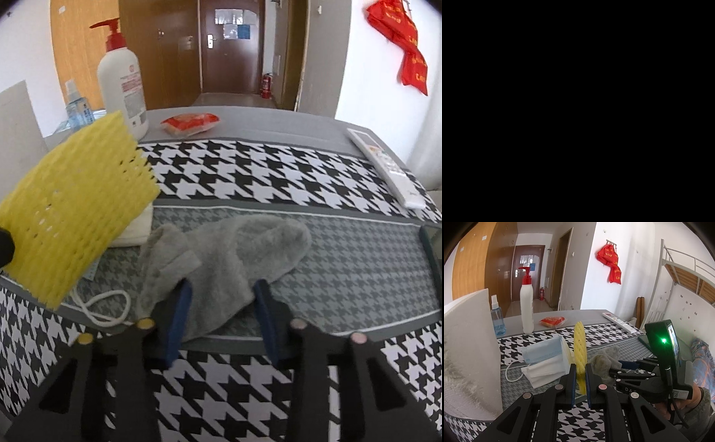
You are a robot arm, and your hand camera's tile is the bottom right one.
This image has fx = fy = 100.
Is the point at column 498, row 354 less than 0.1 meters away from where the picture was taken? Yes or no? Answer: no
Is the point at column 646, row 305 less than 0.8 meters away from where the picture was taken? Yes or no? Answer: no
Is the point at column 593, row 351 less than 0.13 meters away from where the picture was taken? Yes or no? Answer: no
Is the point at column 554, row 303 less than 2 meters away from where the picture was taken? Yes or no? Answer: no
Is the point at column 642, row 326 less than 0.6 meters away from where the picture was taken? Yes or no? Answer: no
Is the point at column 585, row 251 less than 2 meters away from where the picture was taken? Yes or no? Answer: yes
